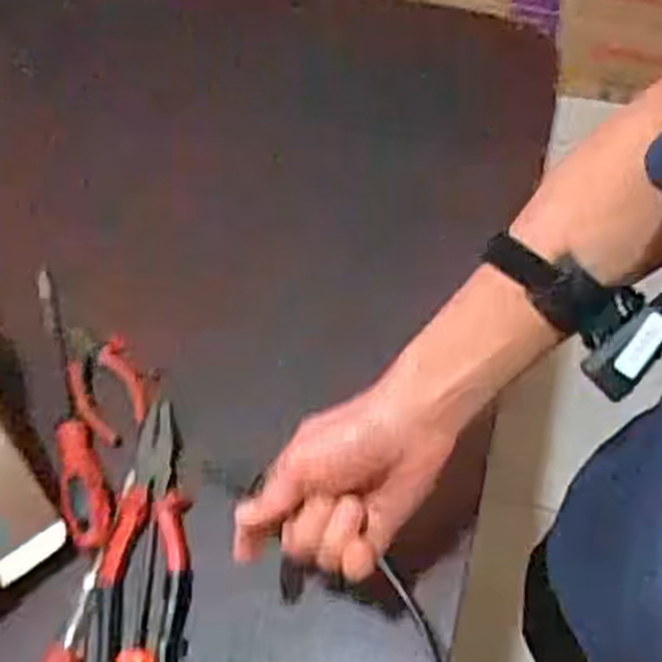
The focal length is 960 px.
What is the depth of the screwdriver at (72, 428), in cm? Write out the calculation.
Opposite edges: (50, 272), (79, 553)
Physical span across the view ~ 21.6 cm
Span in the image = sqrt((79 - 50)**2 + (553 - 272)**2) = 282 px
Depth = focal length * physical span / span in the image = 960 * 21.6 / 282 = 73.5 cm
